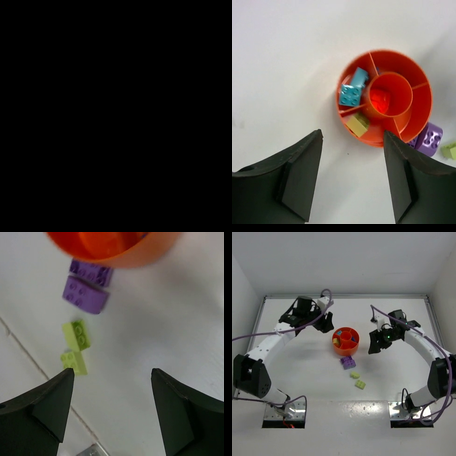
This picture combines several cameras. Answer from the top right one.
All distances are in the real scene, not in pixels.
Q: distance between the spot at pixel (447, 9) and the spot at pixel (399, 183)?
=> It's about 453mm.
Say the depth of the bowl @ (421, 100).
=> 295mm.
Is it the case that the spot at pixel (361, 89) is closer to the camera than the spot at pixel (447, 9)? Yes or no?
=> Yes.
